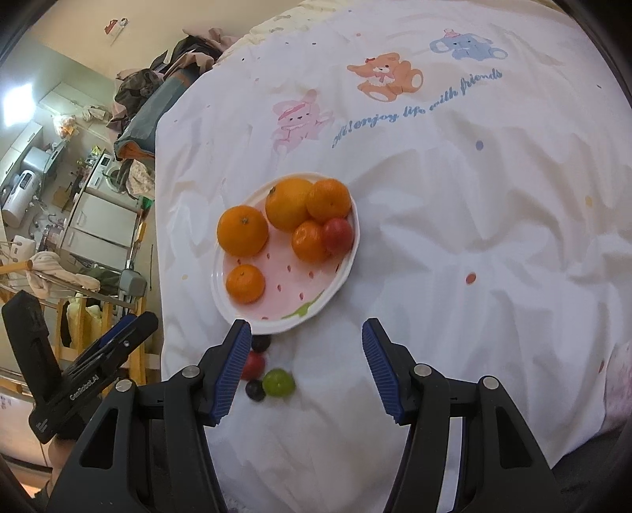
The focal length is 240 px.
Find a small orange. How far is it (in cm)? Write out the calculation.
Location: (242, 227)
Edge pixels: (242, 205), (242, 257)
Size in the image = 257 - 205 = 52 px
True size ≈ 6.2 cm
Depth = focal length * true size / size in the image = 240 * 6.2 / 52 = 28.6 cm
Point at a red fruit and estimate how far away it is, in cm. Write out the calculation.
Location: (336, 230)
Edge pixels: (338, 218), (338, 254)
Size in the image = 254 - 218 = 36 px
True size ≈ 3.2 cm
Depth = focal length * true size / size in the image = 240 * 3.2 / 36 = 21.3 cm
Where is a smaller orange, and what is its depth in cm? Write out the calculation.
Location: (308, 243)
Edge pixels: (303, 222), (314, 263)
Size in the image = sqrt((314 - 303)^2 + (263 - 222)^2) = 42 px
True size ≈ 4.1 cm
Depth = focal length * true size / size in the image = 240 * 4.1 / 42 = 23.4 cm
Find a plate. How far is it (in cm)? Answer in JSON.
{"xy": [299, 289], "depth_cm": 25.6}
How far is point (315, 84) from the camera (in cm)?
35.0
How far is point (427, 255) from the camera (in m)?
0.185
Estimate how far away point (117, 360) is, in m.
0.124
